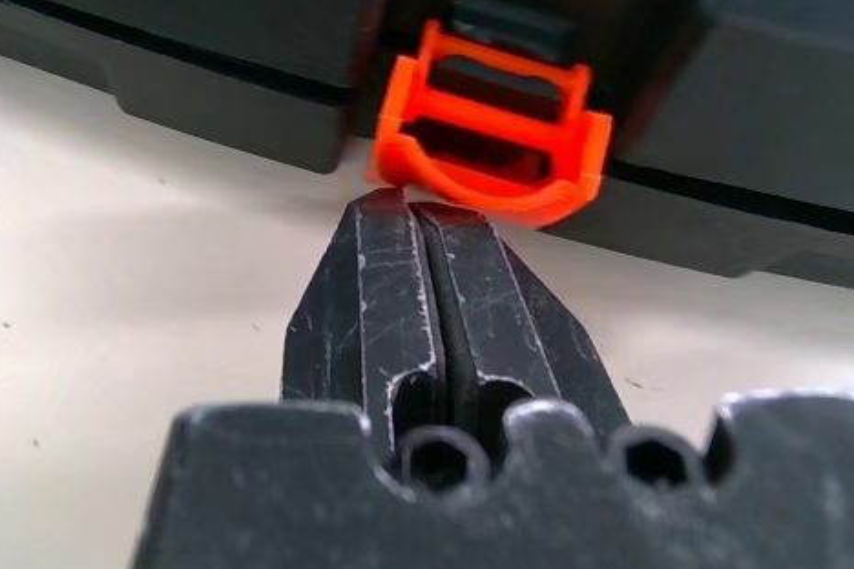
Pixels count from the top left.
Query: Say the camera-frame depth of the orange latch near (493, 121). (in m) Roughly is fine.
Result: 0.09 meters
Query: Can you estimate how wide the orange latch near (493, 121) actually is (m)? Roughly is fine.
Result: 0.03 meters
